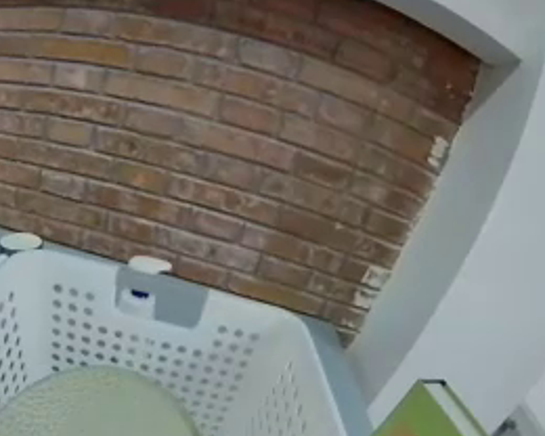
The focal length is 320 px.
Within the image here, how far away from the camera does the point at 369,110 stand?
647 millimetres

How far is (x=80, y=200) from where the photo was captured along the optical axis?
631mm

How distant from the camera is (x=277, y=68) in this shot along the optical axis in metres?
0.613

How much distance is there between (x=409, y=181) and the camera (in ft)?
2.261

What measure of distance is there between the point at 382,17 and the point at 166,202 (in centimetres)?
57.5

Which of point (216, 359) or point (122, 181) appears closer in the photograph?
point (216, 359)

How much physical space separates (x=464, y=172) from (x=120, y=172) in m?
0.696

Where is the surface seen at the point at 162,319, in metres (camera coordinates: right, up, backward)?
(-0.092, -0.085, -0.246)

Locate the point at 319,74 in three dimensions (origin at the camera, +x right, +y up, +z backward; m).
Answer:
(0.096, 0.280, -0.622)

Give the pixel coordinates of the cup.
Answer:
(74, 418)

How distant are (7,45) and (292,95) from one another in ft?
2.054

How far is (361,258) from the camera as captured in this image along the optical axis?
2.376ft

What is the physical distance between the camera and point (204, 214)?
0.669 metres

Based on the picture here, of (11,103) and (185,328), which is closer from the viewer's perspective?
(185,328)

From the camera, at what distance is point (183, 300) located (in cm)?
24.6

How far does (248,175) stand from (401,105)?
13.49 inches

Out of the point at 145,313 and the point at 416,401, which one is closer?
the point at 416,401

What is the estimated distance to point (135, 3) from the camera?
21.73 inches
